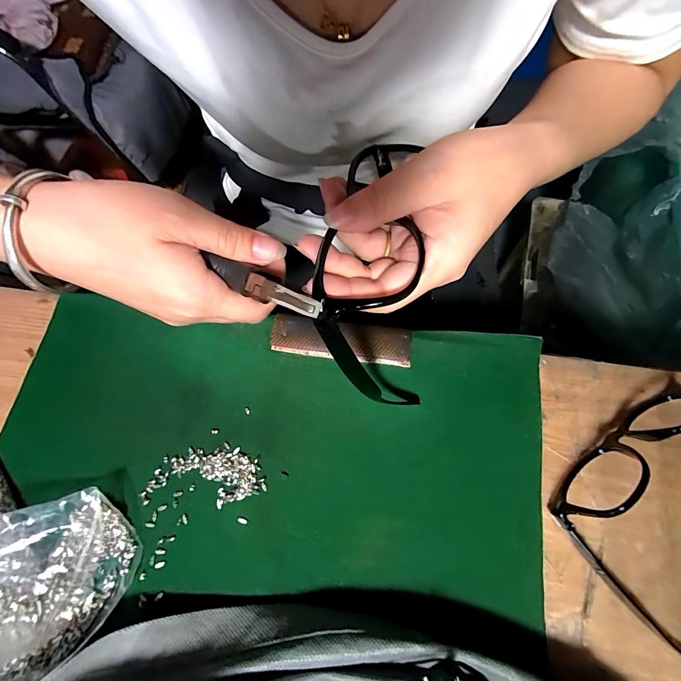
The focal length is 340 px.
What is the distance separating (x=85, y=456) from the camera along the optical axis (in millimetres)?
260

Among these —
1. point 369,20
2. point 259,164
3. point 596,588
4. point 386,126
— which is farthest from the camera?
point 259,164

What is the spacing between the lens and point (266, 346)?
0.947 feet

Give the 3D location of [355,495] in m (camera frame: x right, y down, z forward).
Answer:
(0.011, 0.118, 0.255)

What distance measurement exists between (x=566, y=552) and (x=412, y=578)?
11.1 cm

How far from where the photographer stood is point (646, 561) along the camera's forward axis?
0.767ft

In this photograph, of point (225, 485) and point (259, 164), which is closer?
point (225, 485)

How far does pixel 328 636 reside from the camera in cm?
20.2

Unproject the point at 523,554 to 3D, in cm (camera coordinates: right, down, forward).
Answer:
(13.0, 15.2, 23.9)

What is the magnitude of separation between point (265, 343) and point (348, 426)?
3.92 inches

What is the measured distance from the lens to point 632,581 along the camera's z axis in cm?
23.1

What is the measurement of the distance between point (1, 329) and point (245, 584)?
0.303 metres

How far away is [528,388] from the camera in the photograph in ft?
0.893

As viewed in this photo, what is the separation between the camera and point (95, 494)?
0.243m

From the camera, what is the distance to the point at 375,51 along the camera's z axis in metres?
0.179

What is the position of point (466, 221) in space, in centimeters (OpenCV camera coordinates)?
(5.7, -5.4, 15.2)

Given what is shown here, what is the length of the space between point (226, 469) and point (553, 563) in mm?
245

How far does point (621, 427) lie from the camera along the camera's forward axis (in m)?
0.259

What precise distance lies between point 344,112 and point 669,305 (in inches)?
20.85

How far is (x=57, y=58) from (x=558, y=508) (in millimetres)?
1362

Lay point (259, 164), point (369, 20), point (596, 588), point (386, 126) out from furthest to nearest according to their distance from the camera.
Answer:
point (259, 164) → point (596, 588) → point (386, 126) → point (369, 20)

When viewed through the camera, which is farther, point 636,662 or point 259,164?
point 259,164
